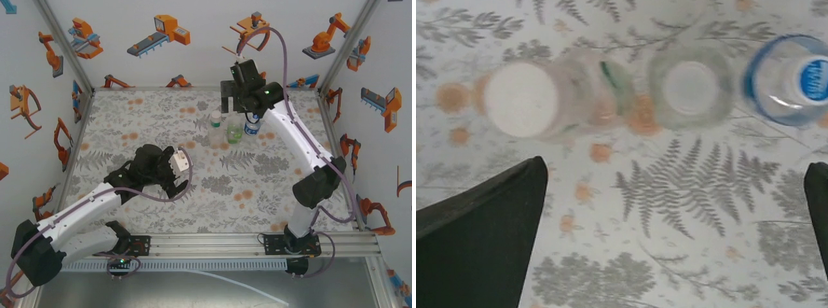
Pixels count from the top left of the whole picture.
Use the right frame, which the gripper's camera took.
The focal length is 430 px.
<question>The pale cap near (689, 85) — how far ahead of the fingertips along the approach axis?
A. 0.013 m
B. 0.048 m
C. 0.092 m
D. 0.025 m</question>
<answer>C</answer>
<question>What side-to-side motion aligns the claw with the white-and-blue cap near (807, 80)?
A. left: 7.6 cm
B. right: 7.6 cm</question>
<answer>B</answer>
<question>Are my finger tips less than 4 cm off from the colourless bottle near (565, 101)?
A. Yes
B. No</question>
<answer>B</answer>
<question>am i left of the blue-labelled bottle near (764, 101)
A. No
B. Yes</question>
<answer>B</answer>
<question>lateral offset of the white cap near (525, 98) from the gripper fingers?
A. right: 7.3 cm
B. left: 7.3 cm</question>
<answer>B</answer>
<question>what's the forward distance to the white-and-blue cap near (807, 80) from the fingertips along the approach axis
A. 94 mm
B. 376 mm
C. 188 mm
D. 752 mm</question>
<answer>A</answer>
